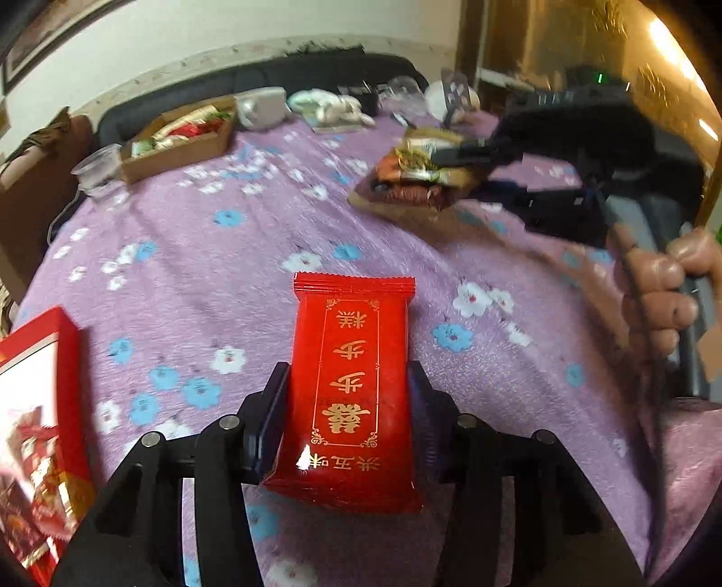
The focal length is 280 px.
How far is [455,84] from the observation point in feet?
1.109

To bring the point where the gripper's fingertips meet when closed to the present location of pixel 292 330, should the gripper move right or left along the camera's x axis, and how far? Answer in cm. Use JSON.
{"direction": "left", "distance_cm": 3.1}

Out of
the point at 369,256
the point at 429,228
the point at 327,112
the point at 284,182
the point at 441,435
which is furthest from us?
the point at 327,112

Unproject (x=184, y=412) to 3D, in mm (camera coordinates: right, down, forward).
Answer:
(-86, 62, 120)

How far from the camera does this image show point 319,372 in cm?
11.0

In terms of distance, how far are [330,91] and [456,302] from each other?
1373 mm

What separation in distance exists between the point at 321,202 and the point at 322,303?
133 millimetres

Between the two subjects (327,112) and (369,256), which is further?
(327,112)

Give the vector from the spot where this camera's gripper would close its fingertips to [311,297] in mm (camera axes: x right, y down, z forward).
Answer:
(-17, -34, 3)

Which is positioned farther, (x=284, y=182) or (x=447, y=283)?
(x=284, y=182)

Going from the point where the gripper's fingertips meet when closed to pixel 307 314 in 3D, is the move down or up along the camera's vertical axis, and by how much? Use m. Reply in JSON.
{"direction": "up", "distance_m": 0.026}

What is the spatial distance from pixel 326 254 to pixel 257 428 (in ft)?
0.464

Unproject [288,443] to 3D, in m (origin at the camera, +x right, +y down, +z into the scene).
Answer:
(-0.022, 0.055, 0.091)

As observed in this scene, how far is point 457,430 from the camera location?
2.77 inches

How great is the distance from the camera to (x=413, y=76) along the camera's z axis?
1.143 m

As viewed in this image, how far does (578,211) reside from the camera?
131 millimetres

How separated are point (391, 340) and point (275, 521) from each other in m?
0.100

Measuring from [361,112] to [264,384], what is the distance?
17.41 inches

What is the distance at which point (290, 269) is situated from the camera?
0.610 feet

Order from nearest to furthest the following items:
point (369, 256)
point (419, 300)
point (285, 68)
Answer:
point (419, 300), point (369, 256), point (285, 68)

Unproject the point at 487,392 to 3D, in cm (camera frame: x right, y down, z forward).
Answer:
(7.7, 5.3, 13.3)

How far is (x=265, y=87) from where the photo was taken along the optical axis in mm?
1006

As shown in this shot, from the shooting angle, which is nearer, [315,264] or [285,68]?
[315,264]

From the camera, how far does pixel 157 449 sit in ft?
0.187

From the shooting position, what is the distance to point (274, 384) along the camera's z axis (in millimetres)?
97

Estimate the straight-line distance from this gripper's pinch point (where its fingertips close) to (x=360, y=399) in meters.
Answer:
0.029

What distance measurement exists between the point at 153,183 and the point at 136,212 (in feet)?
0.255
